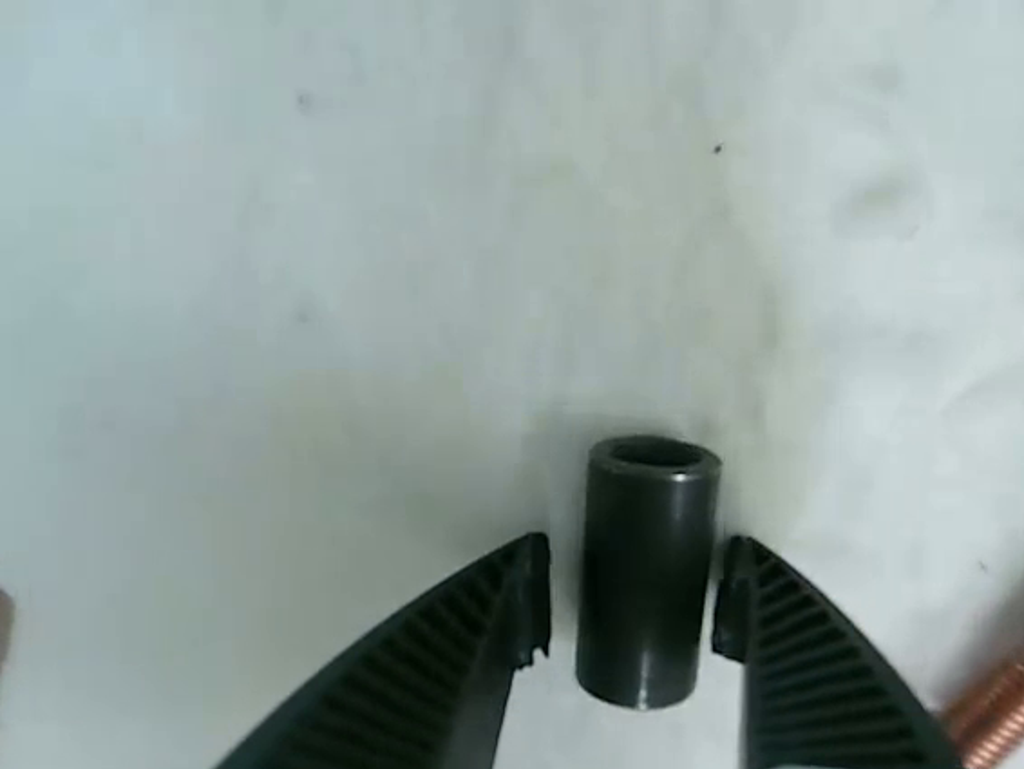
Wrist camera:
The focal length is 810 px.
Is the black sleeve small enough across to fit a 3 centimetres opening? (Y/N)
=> Y
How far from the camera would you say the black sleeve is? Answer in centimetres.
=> 11.6
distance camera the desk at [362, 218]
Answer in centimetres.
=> 11.7
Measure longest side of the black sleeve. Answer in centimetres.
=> 4.0
